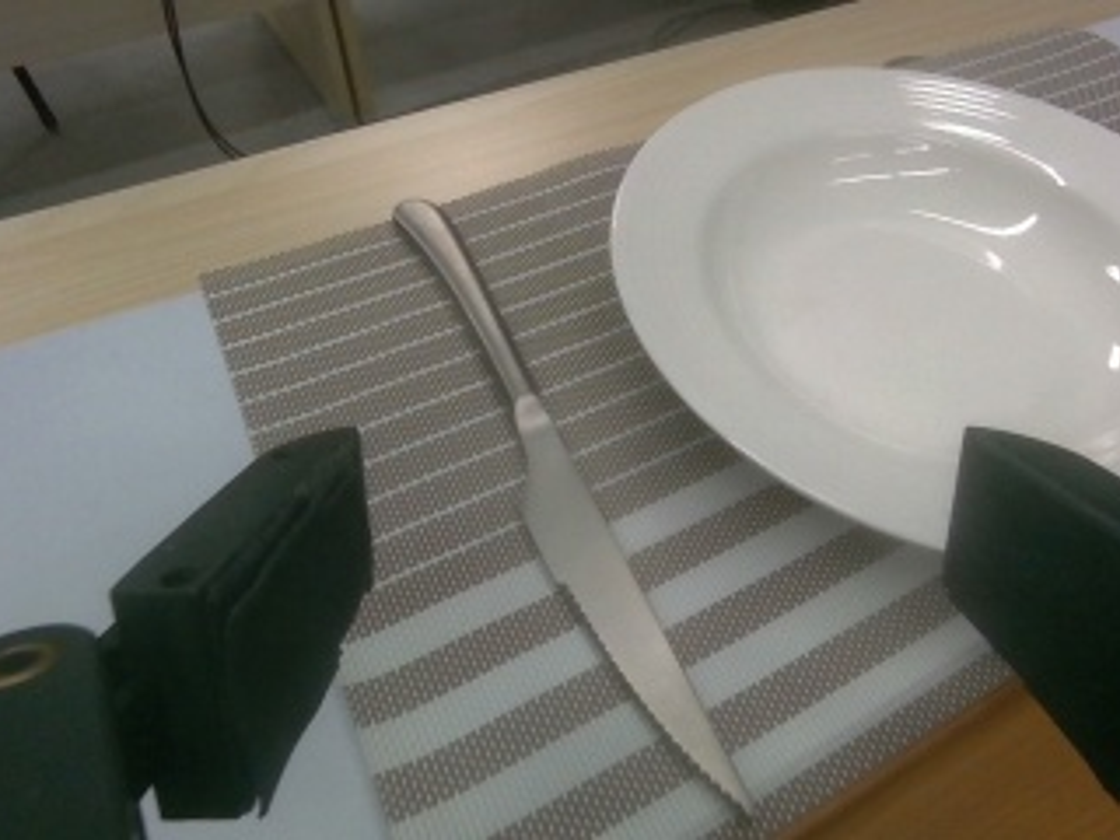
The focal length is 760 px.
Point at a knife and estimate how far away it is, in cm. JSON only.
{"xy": [579, 526], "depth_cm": 21.2}
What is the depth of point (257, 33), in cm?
148.5
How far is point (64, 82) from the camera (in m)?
1.37
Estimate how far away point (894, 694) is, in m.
0.19
